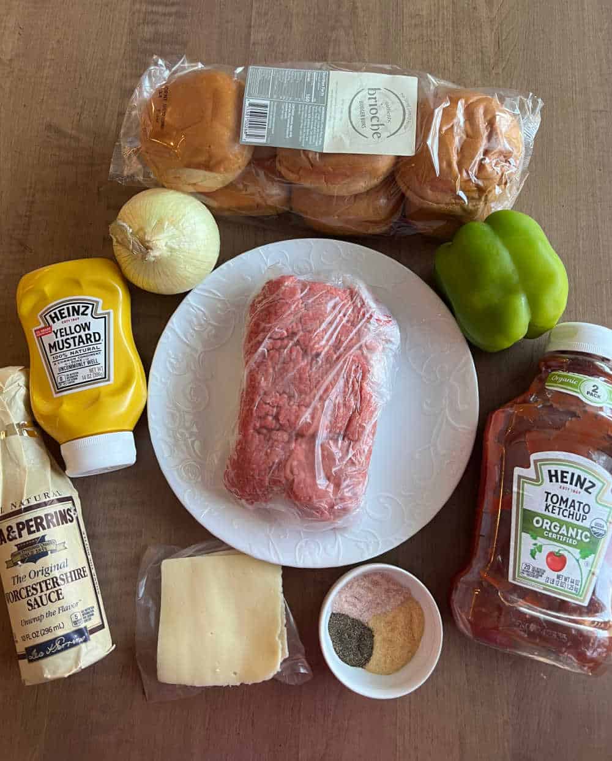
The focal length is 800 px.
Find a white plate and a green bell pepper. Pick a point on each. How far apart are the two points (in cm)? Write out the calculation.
White plate: at (402, 427), depth ~ 66.7 cm
Green bell pepper: at (502, 279), depth ~ 62.7 cm
Gap across the image ~ 14.0 cm
Depth gap = 66.7 - 62.7 = 4.0 cm
Total distance = sqrt(gap across the image**2 + depth gap**2) = sqrt(14.0**2 + 4.0**2) = 14.6 cm
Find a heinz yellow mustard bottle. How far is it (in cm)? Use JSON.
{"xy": [84, 362], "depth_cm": 64.9}
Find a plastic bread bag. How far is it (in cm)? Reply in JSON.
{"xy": [328, 144], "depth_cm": 62.5}
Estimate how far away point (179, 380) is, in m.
0.675
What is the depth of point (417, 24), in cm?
73.2
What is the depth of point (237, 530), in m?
0.651
